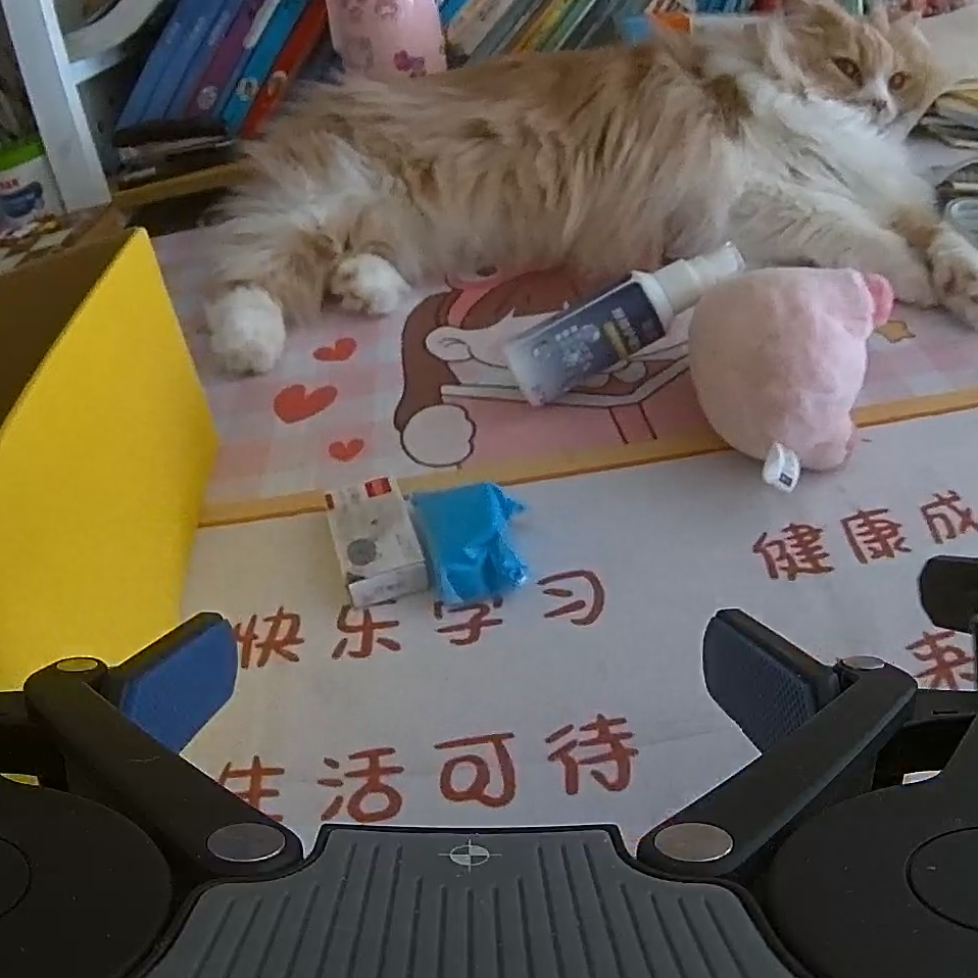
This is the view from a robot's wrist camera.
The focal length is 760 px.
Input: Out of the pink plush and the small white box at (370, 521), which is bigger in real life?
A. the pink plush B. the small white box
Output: A. the pink plush
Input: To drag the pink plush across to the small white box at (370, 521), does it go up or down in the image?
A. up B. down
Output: B. down
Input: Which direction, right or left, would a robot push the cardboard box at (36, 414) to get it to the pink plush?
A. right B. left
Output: A. right
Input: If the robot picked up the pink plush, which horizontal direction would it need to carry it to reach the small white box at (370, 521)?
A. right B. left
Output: B. left
